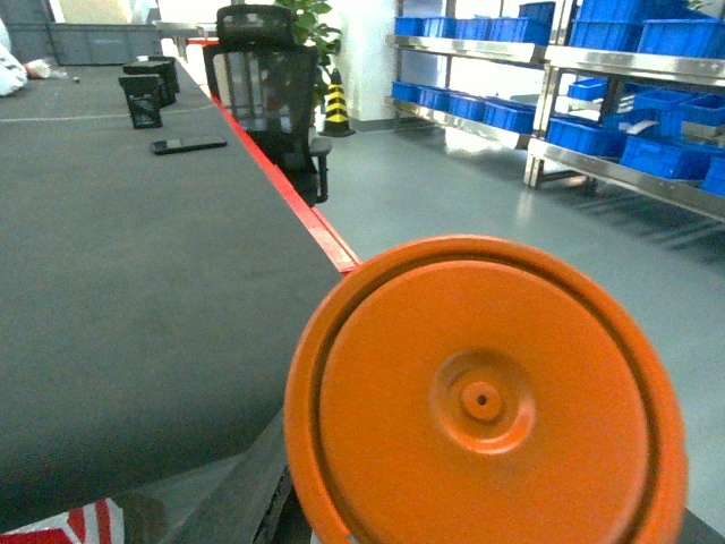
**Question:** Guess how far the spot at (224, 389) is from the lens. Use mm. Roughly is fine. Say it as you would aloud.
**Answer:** Four hundred nine millimetres.

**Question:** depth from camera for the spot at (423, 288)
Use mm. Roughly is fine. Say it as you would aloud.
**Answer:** Sixty-nine millimetres.

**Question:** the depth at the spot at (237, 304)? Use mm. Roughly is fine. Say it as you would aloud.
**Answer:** Five hundred eighteen millimetres.

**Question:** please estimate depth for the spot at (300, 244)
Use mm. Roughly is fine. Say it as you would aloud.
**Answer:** Six hundred fifty-three millimetres.

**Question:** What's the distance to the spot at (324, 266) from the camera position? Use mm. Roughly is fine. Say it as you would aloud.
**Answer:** Five hundred ninety-five millimetres.

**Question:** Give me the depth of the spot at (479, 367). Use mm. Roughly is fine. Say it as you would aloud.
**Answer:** Seventy-one millimetres.

